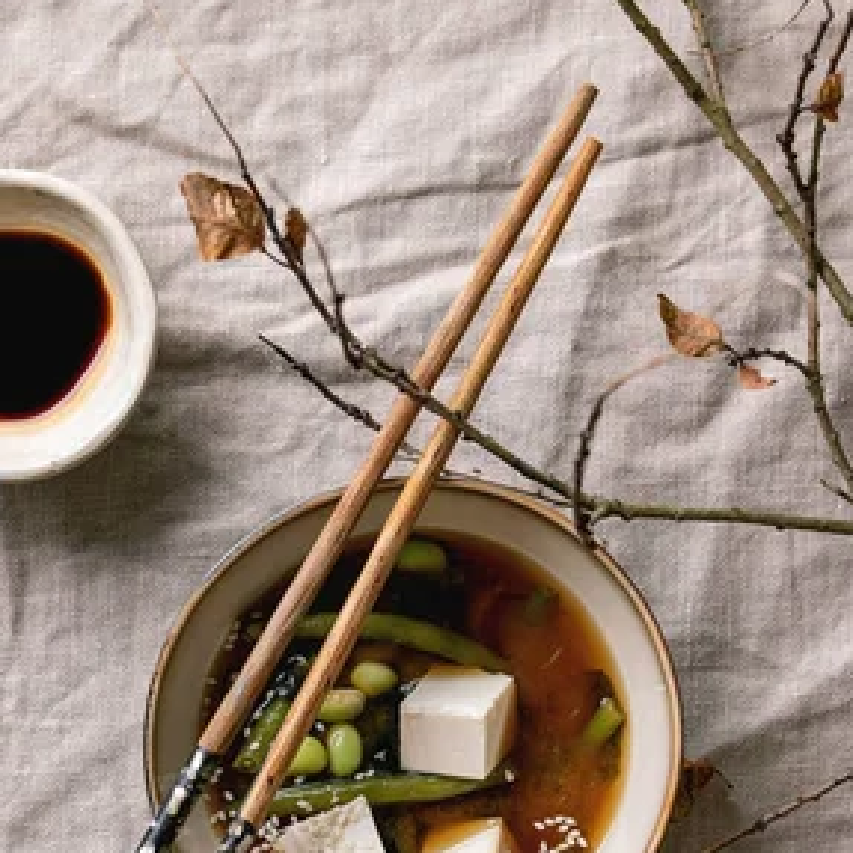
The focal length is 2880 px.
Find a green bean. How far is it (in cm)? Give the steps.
Pixel: (375, 792)
Edges: (271, 803), (503, 780)
Apparent size = sqrt((503 - 271)^2 + (803 - 780)^2) = 233 px
Physical size ≈ 5.9 cm
Distance = focal length * physical size / apparent size = 2880 * 5.9 / 233 = 72.9 cm
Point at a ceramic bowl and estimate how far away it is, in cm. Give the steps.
Pixel: (640, 750)
Edges: (147, 750), (676, 744)
Apparent size = sqrt((676 - 147)^2 + (750 - 744)^2) = 529 px
Physical size ≈ 13.2 cm
Distance = focal length * physical size / apparent size = 2880 * 13.2 / 529 = 71.9 cm
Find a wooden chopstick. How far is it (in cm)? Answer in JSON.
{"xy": [361, 601], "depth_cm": 69.1}
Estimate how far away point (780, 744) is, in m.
0.754
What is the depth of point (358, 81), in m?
0.749
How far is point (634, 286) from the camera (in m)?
0.752
